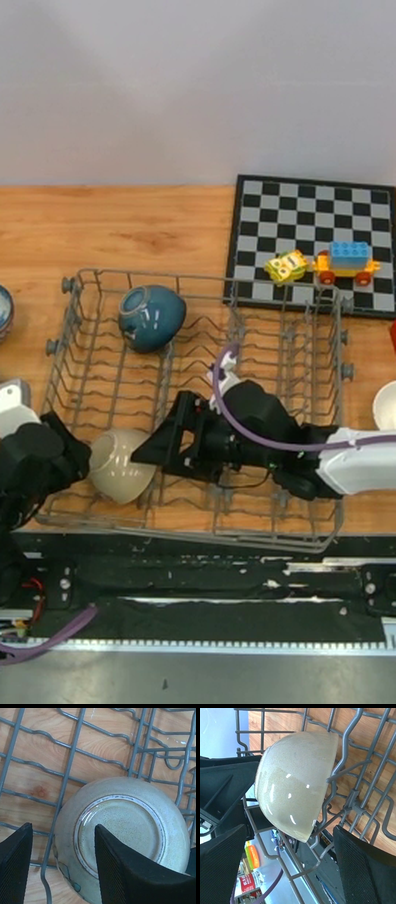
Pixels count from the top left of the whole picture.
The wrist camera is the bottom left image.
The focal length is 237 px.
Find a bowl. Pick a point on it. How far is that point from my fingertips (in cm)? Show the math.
Where the fingertips would meet: at (62, 828), depth ≈ 14.9 cm
Bowl: at (122, 830), depth ≈ 15.4 cm
Ahead = object depth - fingertip depth = 15.4 - 14.9 = 0.5 cm
Right of the fingertips ≈ 4.0 cm
Down from the fingertips ≈ 0.2 cm
Total distance = √(ahead² + right² + down²) = √(0.5² + 4.0² + 0.2²) = 4.0 cm
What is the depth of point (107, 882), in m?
0.099
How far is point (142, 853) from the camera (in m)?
0.149
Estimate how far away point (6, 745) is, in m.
0.210
